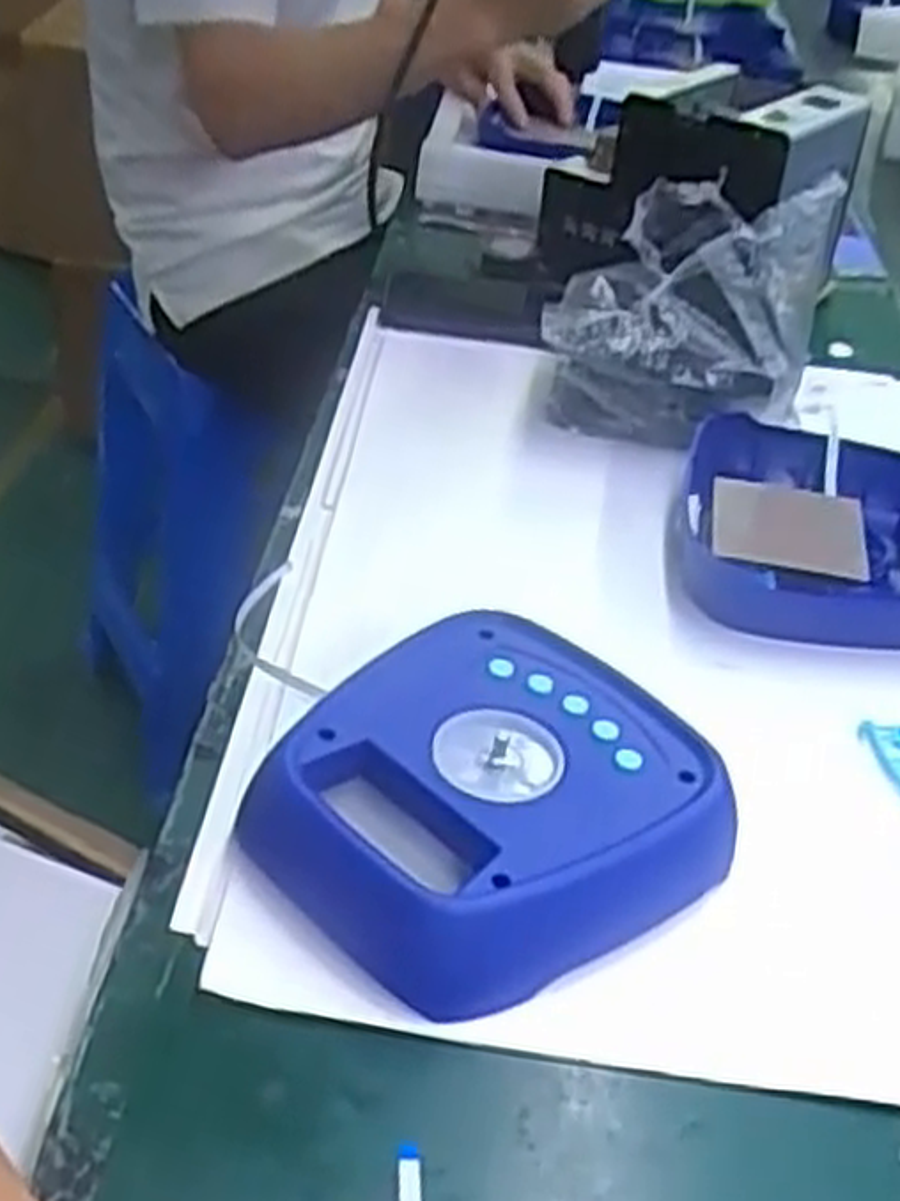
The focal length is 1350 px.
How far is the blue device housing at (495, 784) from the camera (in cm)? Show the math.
Opposite edges: (365, 663), (640, 936)
True size ≈ 15.7 cm
Size in the image = √((640 − 365)² + (936 − 663)²) = 387 px
Distance from the camera = focal length × true size ÷ size in the image = 1350 × 15.7 ÷ 387 = 54.8 cm
